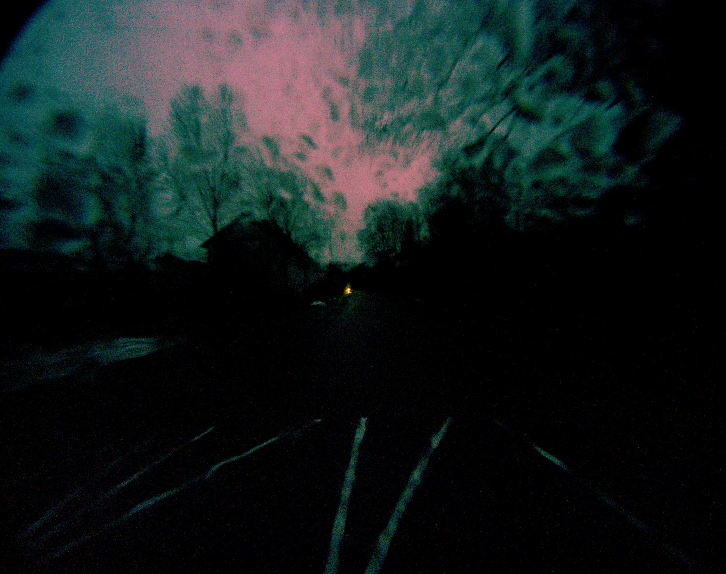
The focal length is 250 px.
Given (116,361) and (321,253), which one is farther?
(321,253)

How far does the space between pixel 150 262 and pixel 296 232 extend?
1131cm

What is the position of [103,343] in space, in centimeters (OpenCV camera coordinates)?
(-844, 173, 824)

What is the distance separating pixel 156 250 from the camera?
22.2 metres

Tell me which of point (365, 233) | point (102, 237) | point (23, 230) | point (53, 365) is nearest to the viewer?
point (53, 365)

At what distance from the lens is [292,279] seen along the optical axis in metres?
30.1

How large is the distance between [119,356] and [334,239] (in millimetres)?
16013

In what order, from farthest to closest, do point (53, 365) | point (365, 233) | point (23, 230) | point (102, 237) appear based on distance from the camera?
point (365, 233) > point (102, 237) > point (23, 230) > point (53, 365)

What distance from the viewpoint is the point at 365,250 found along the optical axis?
2250 inches

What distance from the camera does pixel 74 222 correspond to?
18985 mm

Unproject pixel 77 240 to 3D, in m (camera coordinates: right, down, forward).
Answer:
(-25.64, -4.42, 22.74)

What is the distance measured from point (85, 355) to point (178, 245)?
17417 millimetres

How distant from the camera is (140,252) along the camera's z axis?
20.6 m

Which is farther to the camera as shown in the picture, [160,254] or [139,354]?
[160,254]

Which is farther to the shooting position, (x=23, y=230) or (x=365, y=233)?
(x=365, y=233)

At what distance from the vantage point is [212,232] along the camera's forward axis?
23624 mm

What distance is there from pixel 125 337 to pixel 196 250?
17.6m

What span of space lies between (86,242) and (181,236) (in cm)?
678

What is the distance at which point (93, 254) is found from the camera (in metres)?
21.0

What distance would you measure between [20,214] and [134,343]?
2218cm

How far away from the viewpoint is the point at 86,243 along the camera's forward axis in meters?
21.3

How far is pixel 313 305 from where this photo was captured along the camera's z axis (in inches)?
874

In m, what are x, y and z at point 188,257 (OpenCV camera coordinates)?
(-14.42, -2.60, 20.85)
